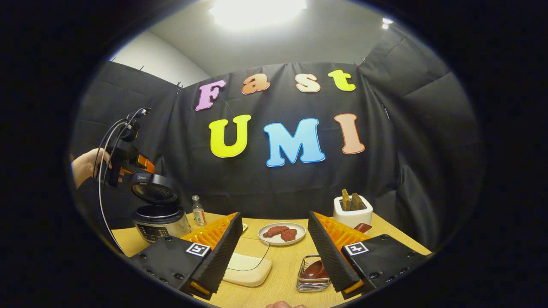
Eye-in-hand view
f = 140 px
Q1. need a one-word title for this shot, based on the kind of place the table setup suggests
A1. Kitchen

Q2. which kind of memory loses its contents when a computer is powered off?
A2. RAM (volatile memory)

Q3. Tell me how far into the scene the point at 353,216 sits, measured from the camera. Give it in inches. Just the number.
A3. 12.5

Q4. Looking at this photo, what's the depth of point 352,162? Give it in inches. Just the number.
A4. 30.0

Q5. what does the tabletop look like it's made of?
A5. light wood

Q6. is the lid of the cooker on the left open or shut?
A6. open

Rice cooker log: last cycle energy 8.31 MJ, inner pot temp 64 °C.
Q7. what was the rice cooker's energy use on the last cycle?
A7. 8.31 MJ

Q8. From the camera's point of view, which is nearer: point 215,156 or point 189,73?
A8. point 215,156

